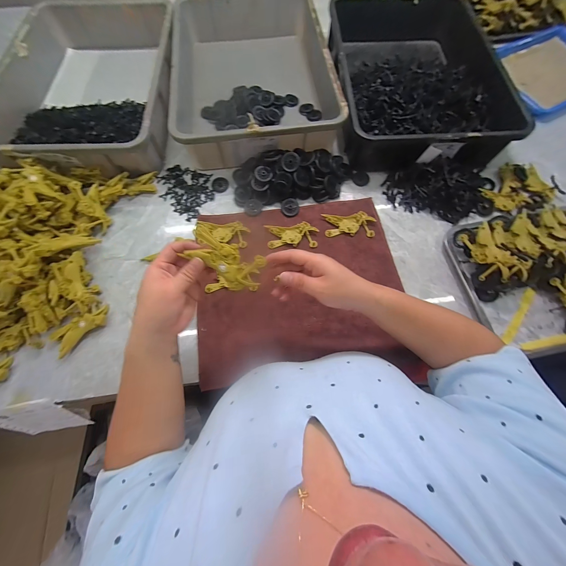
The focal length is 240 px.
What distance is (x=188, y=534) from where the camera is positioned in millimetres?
177

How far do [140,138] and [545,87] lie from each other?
1.049 m

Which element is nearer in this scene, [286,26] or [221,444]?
[221,444]

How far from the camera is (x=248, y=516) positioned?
0.175 metres

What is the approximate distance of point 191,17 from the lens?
653mm

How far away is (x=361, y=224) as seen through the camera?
49.2cm

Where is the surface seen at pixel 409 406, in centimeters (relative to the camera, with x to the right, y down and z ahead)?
(12.9, 12.6, 24.3)

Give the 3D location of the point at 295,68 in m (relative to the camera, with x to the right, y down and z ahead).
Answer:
(0.037, -0.662, 0.738)

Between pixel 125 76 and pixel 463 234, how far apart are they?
976 mm

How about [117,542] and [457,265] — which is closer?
[117,542]

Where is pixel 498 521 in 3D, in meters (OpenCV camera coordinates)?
(0.139, 0.154, 0.154)

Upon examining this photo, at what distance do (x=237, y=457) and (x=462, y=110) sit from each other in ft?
2.664

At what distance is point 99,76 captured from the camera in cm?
68.3

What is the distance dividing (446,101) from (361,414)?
28.57 inches

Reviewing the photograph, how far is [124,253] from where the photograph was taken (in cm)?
48.9

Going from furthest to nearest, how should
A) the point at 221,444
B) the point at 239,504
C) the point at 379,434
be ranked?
the point at 221,444 > the point at 379,434 > the point at 239,504

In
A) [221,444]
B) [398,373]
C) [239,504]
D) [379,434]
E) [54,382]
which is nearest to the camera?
[239,504]

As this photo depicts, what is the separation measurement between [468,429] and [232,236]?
446mm

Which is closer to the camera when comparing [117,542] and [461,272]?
[117,542]

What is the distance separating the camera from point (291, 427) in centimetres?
23.3

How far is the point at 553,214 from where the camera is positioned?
46.3 cm

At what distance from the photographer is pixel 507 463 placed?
0.600 feet

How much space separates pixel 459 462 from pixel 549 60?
43.63 inches
